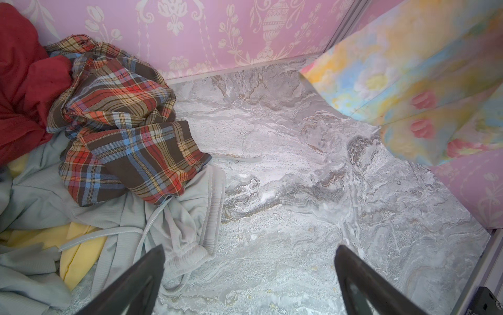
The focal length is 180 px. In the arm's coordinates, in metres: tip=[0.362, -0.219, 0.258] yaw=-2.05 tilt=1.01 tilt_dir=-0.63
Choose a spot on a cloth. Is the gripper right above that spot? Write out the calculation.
Cloth: pixel (42, 206)
Going straight down, the gripper lands at: (215, 262)
Error right in the image ~ -0.265 m
Error up in the image ~ 0.072 m
Image right, in the arm's axes = (cos(yaw), sin(yaw)) = (cos(-2.05), sin(-2.05)) = (-0.461, -0.887)
Image up, in the arm's axes = (-sin(yaw), cos(yaw)) = (0.887, -0.461)
Move = error right * image right + error up * image up = -0.265 * (-0.461, -0.887) + 0.072 * (0.887, -0.461) = (0.186, 0.202) m
Target = tip + move = (0.362, -0.219) + (0.186, 0.202) = (0.548, -0.017) m
Distance to move = sqrt(0.186**2 + 0.202**2) = 0.275 m
Lined up (within 0.02 m)? 0.275 >= 0.02, so no
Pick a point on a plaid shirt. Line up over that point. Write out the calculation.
Plaid shirt: pixel (131, 150)
Going straight down, the gripper lands at: (215, 262)
Error right in the image ~ -0.135 m
Error up in the image ~ 0.129 m
Image right, in the arm's axes = (cos(yaw), sin(yaw)) = (cos(-2.05), sin(-2.05)) = (-0.461, -0.887)
Image up, in the arm's axes = (-sin(yaw), cos(yaw)) = (0.887, -0.461)
Move = error right * image right + error up * image up = -0.135 * (-0.461, -0.887) + 0.129 * (0.887, -0.461) = (0.177, 0.060) m
Target = tip + move = (0.362, -0.219) + (0.177, 0.060) = (0.539, -0.159) m
Distance to move = sqrt(0.177**2 + 0.060**2) = 0.187 m
Lined up already (within 0.02 m)? 0.187 >= 0.02, so no
